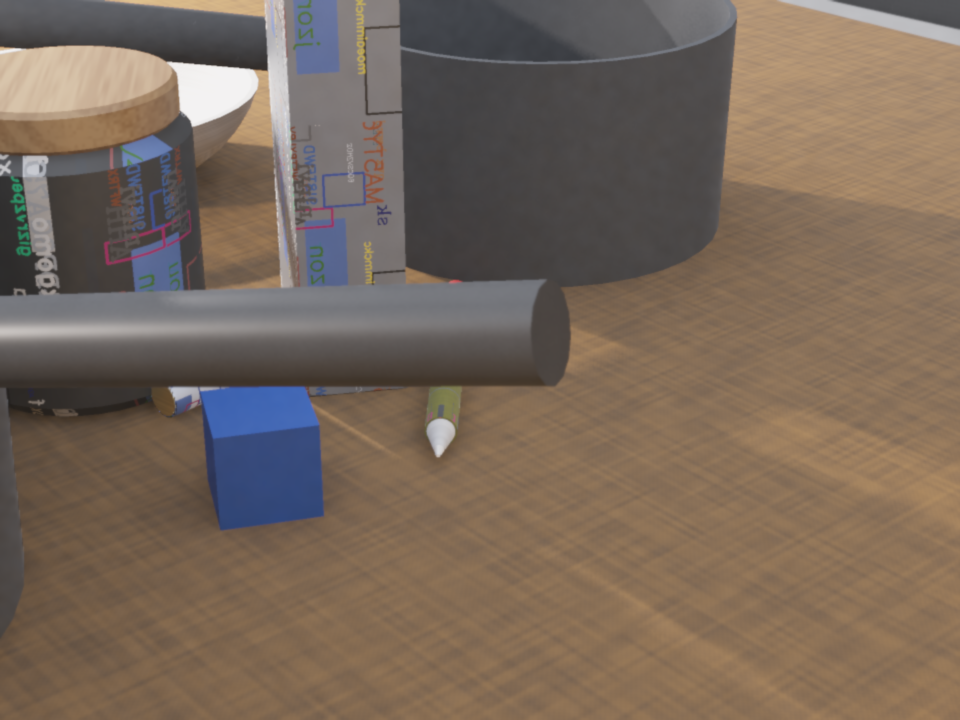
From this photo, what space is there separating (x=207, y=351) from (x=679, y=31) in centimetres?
46.9

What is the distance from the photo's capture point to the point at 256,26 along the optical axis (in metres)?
0.69

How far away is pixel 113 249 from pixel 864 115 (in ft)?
1.55

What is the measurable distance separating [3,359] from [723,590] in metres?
0.22

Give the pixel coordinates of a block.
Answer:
(262,455)

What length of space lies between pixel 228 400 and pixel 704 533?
15.5 centimetres

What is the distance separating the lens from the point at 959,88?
951 mm

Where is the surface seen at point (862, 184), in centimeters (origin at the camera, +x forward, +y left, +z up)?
(81.4, -18.1, 8.3)

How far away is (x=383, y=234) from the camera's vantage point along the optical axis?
59.6 centimetres

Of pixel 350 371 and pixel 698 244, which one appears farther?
pixel 698 244

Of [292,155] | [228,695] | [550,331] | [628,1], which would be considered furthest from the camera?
[628,1]

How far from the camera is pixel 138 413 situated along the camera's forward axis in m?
0.61

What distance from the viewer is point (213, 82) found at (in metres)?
0.86

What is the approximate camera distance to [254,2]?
1.12m

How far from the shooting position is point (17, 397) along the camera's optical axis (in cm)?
59.9

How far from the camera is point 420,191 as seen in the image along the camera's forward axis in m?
0.70

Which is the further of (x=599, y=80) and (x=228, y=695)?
(x=599, y=80)

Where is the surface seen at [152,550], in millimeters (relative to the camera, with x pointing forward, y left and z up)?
(527, 100, -58)
